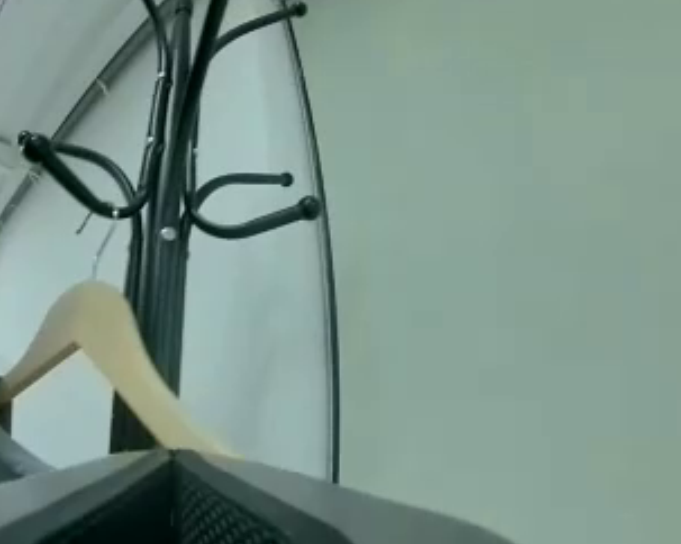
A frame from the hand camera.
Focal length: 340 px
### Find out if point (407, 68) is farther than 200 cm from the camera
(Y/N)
N

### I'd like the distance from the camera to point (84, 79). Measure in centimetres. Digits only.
134.1

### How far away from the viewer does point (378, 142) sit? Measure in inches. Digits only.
32.5

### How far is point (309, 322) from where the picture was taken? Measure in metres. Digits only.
0.695

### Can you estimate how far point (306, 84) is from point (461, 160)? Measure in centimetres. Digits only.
53.4

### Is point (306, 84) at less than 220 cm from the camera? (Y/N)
Y

